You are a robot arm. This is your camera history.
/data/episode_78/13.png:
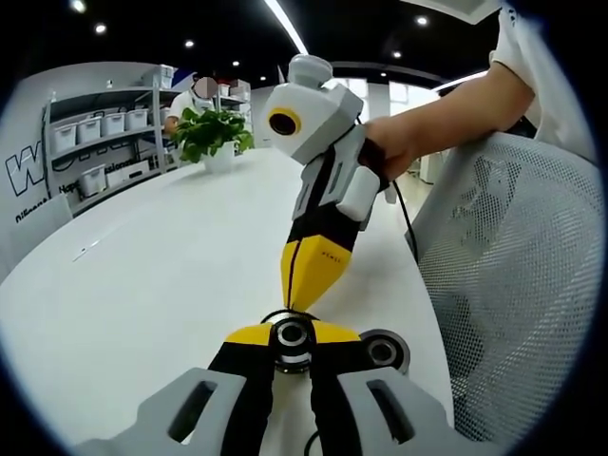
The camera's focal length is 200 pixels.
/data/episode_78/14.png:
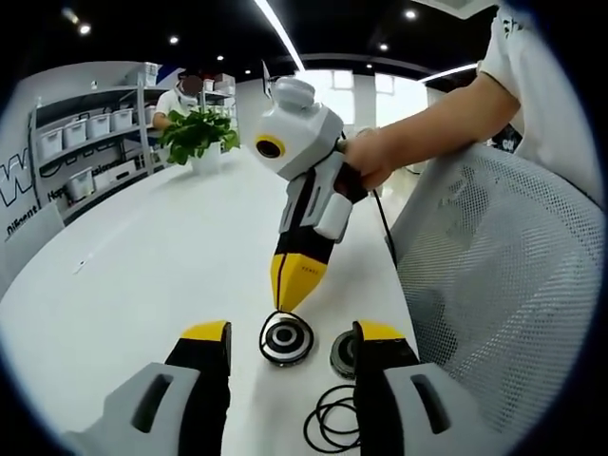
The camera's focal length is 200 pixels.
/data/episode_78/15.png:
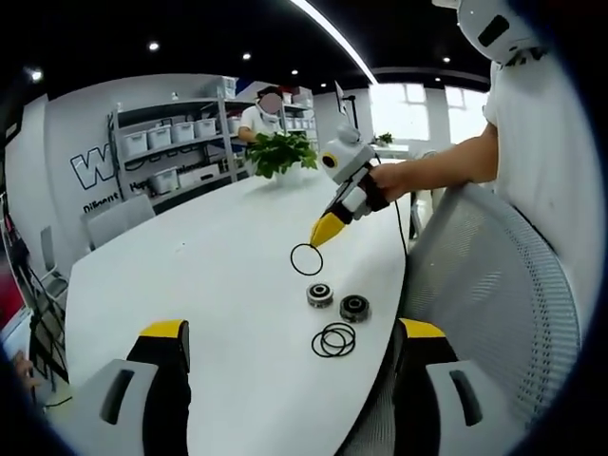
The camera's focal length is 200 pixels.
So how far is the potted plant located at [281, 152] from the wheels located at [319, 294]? 79.8 centimetres
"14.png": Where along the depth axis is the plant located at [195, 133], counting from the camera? 64.4 centimetres
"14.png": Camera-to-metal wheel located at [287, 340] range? 14.1 centimetres
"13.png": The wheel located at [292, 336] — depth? 11.7 centimetres
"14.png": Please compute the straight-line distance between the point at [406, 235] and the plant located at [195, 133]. 78.4 centimetres
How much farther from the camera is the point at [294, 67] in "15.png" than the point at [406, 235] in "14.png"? 327.4 centimetres
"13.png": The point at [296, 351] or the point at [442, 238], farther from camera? the point at [442, 238]
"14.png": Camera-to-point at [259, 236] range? 31.5 centimetres
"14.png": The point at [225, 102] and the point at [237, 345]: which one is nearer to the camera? the point at [237, 345]
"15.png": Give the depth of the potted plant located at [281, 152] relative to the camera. 91.7 centimetres
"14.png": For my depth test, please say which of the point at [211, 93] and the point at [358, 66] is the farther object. the point at [358, 66]
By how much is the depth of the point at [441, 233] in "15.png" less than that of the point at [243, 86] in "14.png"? 403.3 centimetres
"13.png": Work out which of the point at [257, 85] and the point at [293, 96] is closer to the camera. the point at [293, 96]
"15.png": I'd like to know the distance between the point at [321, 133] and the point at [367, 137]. 130.5 centimetres
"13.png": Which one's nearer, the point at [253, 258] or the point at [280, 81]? the point at [253, 258]
